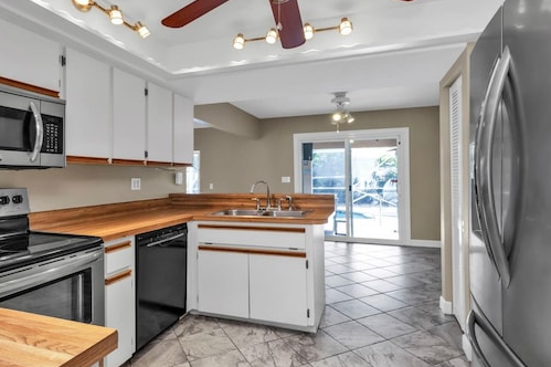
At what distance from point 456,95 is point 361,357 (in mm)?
2039

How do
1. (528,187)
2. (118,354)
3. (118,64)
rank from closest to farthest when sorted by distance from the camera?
(528,187) → (118,354) → (118,64)

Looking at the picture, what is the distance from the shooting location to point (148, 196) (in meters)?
3.32

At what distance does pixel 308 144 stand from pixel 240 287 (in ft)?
13.7

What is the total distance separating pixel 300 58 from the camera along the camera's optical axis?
2.52 meters

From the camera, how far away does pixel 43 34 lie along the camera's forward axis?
72.8 inches

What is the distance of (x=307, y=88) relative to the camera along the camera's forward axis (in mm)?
3253

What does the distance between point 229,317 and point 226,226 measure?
2.45ft

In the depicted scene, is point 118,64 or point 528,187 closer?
point 528,187

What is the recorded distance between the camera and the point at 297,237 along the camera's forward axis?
255 cm

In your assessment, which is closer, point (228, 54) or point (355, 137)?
point (228, 54)

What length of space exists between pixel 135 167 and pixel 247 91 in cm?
131

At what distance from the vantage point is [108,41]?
2.11 meters

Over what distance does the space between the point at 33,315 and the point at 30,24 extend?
1.72 metres

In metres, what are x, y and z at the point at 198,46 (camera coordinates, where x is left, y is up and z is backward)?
(0.65, 1.13, -2.76)

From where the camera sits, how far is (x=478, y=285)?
4.20 ft

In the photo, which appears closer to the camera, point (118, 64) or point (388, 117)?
point (118, 64)

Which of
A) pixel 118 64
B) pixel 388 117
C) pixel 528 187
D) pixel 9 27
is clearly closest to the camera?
pixel 528 187

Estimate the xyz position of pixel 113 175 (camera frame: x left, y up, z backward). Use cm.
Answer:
(140, 7, -282)

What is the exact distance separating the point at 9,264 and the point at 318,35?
7.51 ft

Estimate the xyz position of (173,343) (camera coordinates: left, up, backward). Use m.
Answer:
(0.73, -1.13, -2.41)

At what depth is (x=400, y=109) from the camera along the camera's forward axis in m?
5.92

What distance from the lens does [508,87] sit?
37.2 inches
